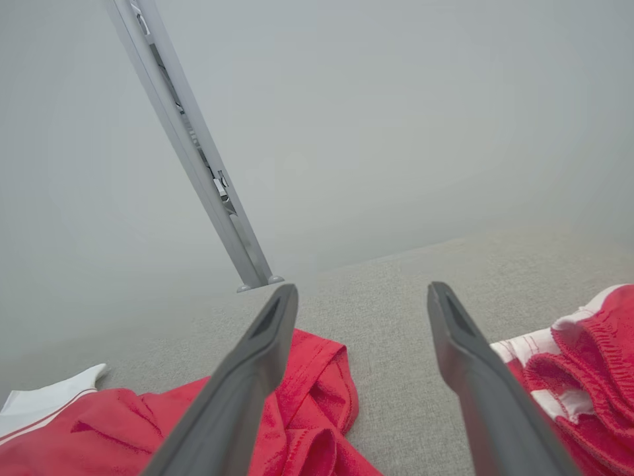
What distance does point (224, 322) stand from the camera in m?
0.410

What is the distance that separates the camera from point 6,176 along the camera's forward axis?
0.737 meters

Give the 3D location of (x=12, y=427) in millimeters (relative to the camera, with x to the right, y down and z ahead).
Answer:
(-314, 195, 340)

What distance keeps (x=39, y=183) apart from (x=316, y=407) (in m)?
0.809

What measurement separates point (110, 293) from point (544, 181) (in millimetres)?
1035

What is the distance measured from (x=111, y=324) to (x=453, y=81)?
38.24 inches

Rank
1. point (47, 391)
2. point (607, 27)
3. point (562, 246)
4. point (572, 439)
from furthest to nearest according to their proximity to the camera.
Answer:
point (607, 27) > point (47, 391) > point (562, 246) > point (572, 439)

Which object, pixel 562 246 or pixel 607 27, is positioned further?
pixel 607 27

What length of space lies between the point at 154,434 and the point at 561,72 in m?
0.783

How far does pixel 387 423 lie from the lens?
210mm

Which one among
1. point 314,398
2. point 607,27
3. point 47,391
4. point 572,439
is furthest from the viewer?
point 607,27

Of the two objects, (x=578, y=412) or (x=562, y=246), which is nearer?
(x=578, y=412)

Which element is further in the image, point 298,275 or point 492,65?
point 298,275

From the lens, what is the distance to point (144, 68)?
63.8 centimetres

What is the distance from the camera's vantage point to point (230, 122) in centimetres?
66.9

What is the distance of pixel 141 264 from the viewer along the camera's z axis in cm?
80.0

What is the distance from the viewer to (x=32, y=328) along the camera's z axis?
905 mm

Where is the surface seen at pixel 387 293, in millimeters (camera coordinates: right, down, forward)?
(78, 63, 356)

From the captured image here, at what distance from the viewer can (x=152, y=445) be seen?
0.209 m

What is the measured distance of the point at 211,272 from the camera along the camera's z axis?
79.9cm

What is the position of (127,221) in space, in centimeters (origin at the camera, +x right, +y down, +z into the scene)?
(-41.1, -3.4, 76.0)

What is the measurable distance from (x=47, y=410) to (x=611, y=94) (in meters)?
0.978

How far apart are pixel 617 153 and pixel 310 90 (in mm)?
634
